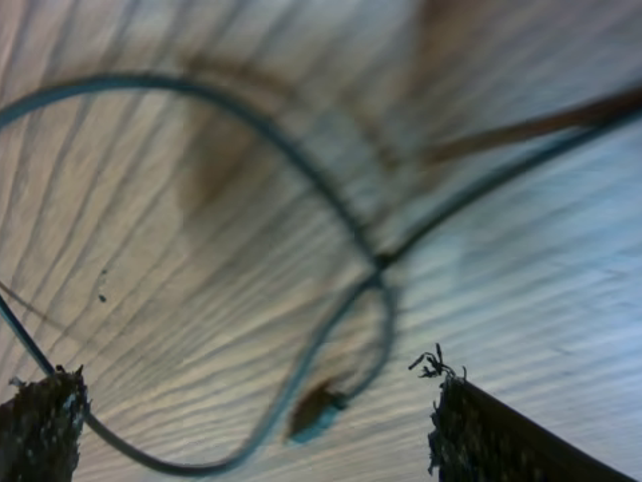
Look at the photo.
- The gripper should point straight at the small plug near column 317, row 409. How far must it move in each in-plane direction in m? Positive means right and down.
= [0.022, 0.068]
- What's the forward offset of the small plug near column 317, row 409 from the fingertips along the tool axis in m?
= 0.063
